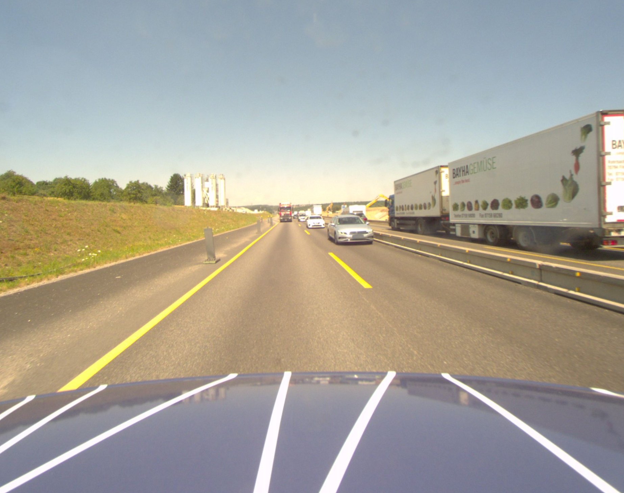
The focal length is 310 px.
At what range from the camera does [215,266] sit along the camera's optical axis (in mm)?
10090

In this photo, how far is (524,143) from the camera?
11.1 meters

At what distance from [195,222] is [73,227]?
815 inches

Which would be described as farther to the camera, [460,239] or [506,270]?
[460,239]

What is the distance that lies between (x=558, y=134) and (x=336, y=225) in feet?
32.8

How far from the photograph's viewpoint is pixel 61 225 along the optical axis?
14939mm

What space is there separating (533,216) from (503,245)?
2.10 m

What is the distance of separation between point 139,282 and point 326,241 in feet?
39.1

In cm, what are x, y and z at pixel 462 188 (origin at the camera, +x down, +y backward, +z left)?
(-281, -1511, -709)

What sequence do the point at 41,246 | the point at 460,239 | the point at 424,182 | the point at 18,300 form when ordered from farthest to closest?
the point at 424,182, the point at 460,239, the point at 41,246, the point at 18,300

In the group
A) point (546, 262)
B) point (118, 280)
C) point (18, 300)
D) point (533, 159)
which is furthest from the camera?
point (533, 159)

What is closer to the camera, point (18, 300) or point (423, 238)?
point (18, 300)

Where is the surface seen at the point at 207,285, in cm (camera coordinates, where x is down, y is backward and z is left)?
(100, -783, 274)

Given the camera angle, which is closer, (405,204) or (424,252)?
(424,252)

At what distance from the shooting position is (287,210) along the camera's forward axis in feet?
202

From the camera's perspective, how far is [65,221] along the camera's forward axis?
15.7 m

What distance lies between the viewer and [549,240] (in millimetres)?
10560

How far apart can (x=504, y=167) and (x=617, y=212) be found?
4.40 metres

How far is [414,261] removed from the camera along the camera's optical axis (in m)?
10.5

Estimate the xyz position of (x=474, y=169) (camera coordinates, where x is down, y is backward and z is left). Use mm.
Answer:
(-3472, -14145, -7193)

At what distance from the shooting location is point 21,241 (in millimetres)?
11933

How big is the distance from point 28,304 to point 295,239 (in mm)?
15276

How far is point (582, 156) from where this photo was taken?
9057mm
